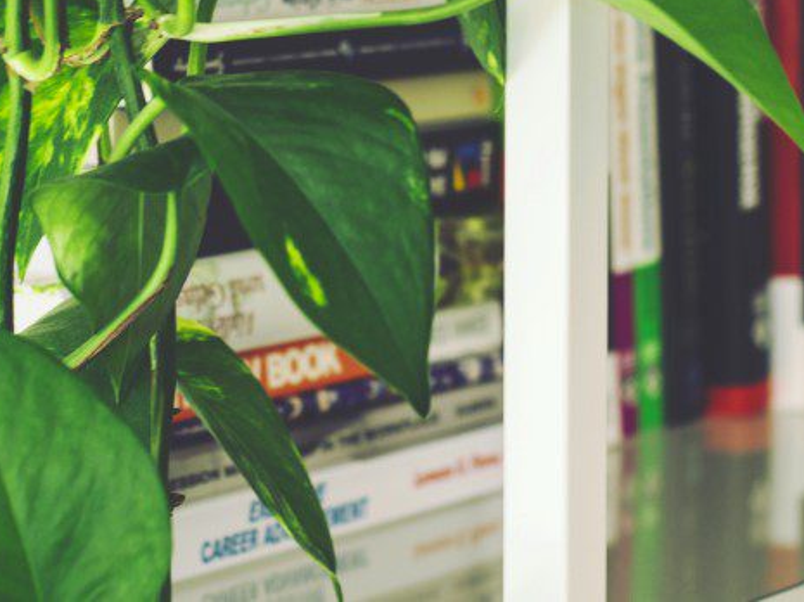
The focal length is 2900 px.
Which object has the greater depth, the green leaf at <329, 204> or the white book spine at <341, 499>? white book spine
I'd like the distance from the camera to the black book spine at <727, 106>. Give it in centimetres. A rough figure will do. 97
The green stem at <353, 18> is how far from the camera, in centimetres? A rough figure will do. 66
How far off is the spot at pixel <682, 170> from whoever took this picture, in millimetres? 961
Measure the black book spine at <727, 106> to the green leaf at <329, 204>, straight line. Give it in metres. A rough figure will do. 0.36
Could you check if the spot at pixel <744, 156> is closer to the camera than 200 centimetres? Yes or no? Yes.
